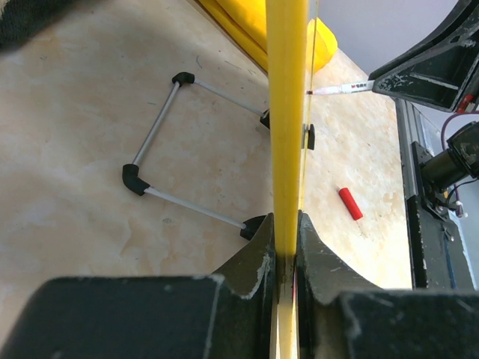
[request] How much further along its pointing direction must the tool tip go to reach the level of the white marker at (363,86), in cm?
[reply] Roughly 19.3cm.
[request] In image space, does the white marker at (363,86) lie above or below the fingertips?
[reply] The white marker at (363,86) appears above the fingertips in the image.
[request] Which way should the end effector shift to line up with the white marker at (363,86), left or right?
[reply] Should be right.
